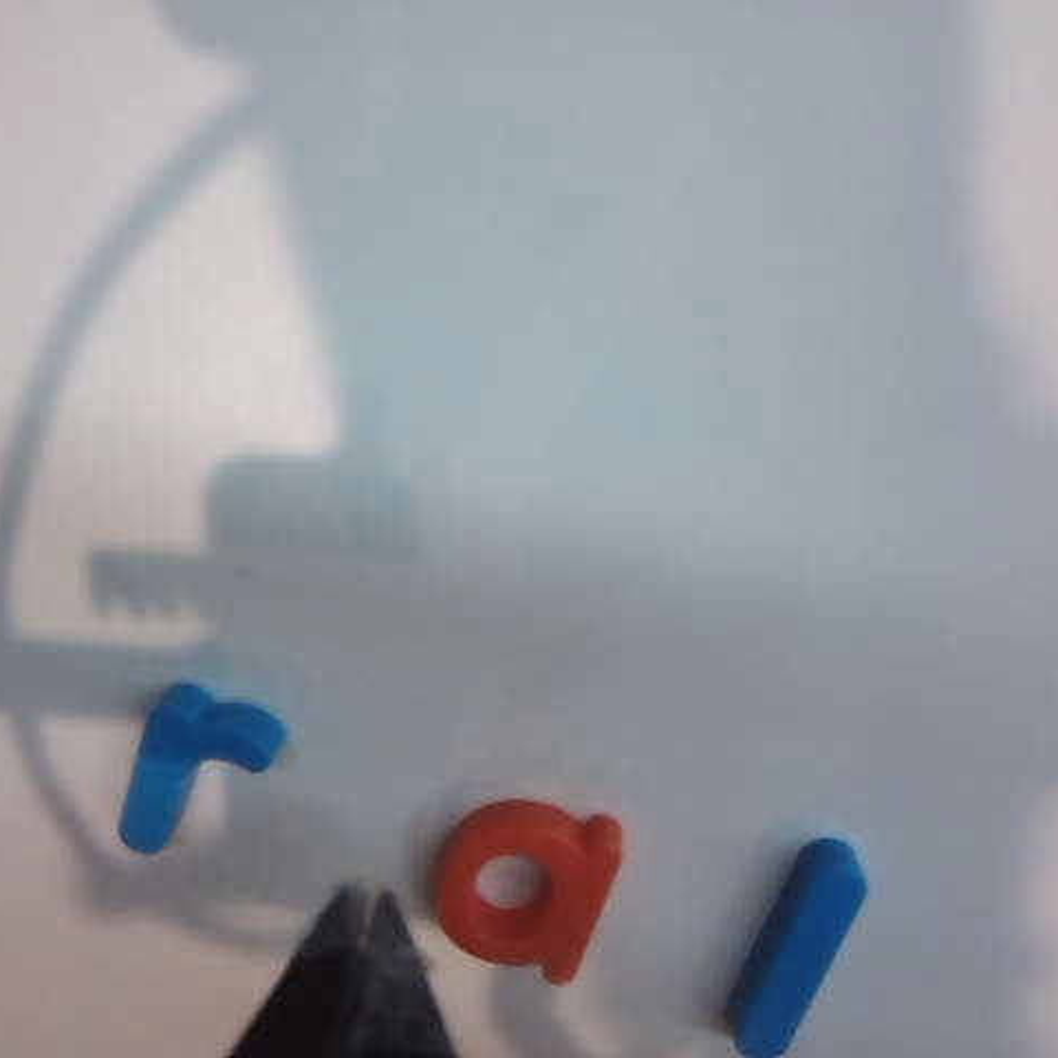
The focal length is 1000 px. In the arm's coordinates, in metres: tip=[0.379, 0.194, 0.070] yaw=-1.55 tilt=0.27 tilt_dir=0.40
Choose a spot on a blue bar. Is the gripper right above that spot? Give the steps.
Blue bar: pixel (794, 944)
Where the gripper would land: (418, 746)
Gap right in the image: about 0.048 m
Gap up in the image: about -0.021 m
Image right, in the arm's axes = (cos(yaw), sin(yaw)) = (cos(-1.55), sin(-1.55)) = (0.021, -1.000)
Image up, in the arm's axes = (-sin(yaw), cos(yaw)) = (1.000, 0.021)
Move = gap right * image right + gap up * image up = 0.048 * (0.021, -1.000) + (-0.021) * (1.000, 0.021) = (-0.020, -0.048) m
Goal = tip + move = (0.379, 0.194) + (-0.020, -0.048) = (0.359, 0.146) m
Length of the move = sqrt((-0.020)^2 + (-0.048)^2) = 0.052 m
Lined up (within 0.02 m)? 0.052 >= 0.02, so no
